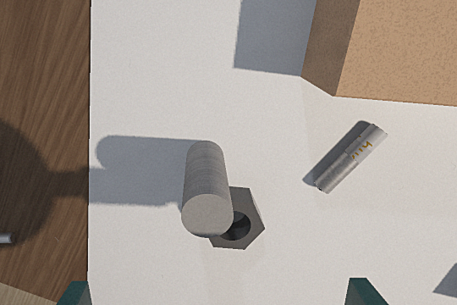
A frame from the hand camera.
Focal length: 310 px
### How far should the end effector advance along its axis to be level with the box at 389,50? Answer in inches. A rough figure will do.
roughly 1 in

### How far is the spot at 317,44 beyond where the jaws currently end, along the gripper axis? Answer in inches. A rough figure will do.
roughly 2 in

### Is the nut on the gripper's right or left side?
right

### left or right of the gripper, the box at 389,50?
right

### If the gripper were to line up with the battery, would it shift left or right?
right

